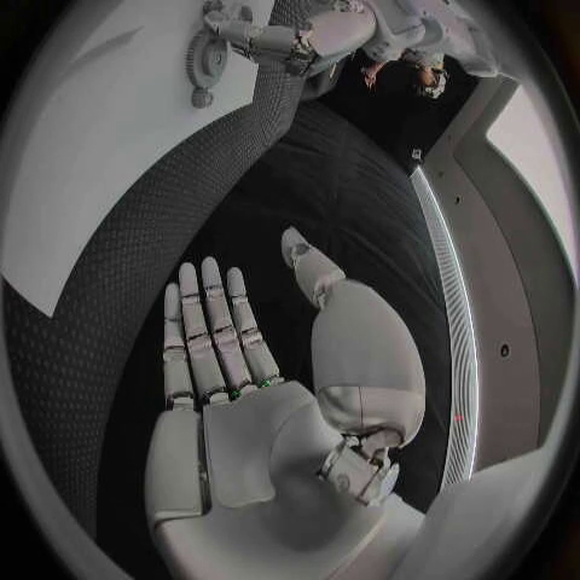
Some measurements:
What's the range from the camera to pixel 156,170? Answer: 12.4 cm
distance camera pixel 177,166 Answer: 15.1 cm
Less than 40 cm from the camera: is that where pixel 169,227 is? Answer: Yes
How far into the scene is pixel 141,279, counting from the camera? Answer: 16.6 cm
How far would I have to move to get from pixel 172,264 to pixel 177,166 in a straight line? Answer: 13.2 cm
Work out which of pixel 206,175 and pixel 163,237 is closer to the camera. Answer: Pixel 163,237
